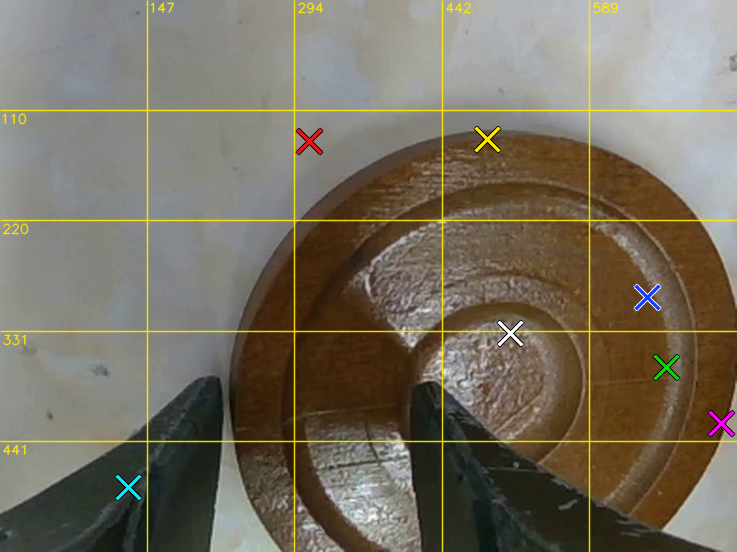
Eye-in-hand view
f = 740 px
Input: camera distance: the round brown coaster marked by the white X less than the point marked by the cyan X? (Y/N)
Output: N
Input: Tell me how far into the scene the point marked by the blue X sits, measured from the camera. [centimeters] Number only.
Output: 15.6
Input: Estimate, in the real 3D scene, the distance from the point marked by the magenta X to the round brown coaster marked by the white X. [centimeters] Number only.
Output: 5.6
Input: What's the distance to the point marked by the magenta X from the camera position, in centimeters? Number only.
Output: 16.8
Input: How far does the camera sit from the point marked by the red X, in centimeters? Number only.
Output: 14.1
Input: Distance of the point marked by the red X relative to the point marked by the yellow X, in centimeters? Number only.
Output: 3.4
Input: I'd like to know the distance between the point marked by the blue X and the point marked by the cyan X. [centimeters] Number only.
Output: 11.3
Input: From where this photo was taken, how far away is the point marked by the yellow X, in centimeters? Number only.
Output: 14.2
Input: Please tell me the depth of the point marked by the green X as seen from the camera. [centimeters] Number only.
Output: 16.1
